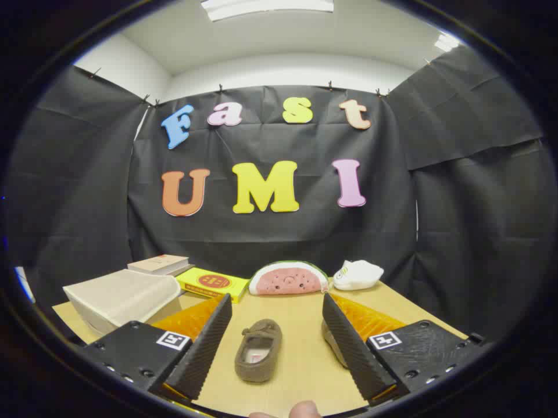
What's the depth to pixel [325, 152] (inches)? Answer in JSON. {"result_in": 39.4}
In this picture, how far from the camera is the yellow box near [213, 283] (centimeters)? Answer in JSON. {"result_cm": 63.1}
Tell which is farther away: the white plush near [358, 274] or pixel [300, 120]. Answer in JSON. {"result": "pixel [300, 120]"}
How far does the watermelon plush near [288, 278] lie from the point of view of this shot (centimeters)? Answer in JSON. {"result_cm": 63.6}
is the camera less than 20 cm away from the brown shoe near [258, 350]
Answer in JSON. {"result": false}
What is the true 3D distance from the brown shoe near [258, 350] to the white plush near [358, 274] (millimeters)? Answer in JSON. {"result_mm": 486}
